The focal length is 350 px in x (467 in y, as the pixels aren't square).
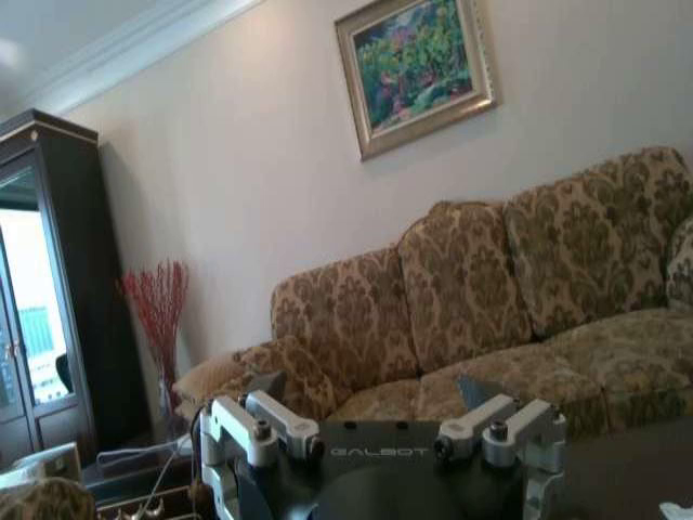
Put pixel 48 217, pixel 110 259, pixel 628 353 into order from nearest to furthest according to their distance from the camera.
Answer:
pixel 628 353 → pixel 48 217 → pixel 110 259

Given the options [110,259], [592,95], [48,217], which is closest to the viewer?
[592,95]

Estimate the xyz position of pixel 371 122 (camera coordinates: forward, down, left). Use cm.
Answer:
(208.7, -63.4, -12.4)

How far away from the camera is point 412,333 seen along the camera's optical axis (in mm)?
1727

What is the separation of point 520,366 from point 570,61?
1361 millimetres

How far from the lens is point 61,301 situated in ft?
6.744

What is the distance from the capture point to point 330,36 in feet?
7.047

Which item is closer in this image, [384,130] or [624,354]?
[624,354]

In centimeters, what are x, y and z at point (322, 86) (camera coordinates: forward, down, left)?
(216.4, -82.8, 17.8)

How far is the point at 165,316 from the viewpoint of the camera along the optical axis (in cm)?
225.2

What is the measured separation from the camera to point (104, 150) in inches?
98.81

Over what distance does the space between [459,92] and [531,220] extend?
71.1 cm

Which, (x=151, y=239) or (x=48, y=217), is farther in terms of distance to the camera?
(x=151, y=239)

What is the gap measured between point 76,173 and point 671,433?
2963mm

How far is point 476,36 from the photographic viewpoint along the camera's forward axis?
76.65 inches

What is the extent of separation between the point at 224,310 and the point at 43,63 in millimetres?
1858

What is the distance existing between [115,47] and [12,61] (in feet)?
2.130

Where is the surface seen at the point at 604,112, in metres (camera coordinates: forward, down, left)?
(1.834, -0.603, -1.331)

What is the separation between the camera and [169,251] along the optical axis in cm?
239.6

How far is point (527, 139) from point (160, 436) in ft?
7.709

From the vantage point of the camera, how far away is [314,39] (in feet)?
7.126

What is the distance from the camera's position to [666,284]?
1451 mm

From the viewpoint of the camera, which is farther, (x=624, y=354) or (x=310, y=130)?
(x=310, y=130)
